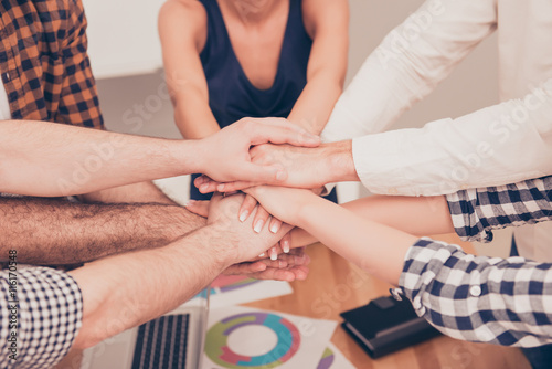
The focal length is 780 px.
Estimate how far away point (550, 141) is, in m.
0.907
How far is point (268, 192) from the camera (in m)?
0.990
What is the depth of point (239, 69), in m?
1.230
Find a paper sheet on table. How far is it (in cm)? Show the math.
Pixel: (244, 291)
Opposite edges: (200, 293), (290, 287)
Size in the image = √((290 - 200)² + (293 - 287)²) = 90 px
Physical size ≈ 13.2 cm
Depth = focal length · physical size / size in the image = 780 · 13.2 / 90 = 114.4 cm
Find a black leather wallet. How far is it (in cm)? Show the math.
Pixel: (386, 326)
Opposite edges: (341, 324), (438, 331)
Size in the image = √((438 - 341)² + (331 - 324)²) = 97 px
Physical size ≈ 12.6 cm
Depth = focal length · physical size / size in the image = 780 · 12.6 / 97 = 101.3 cm
